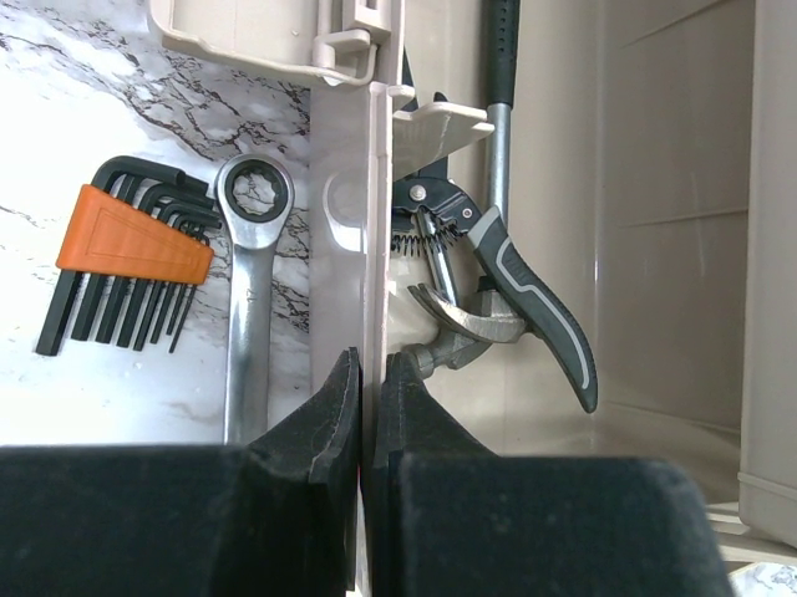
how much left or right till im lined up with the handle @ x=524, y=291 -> 6.3 cm right.
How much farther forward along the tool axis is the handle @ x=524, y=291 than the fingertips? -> 6.6 cm.
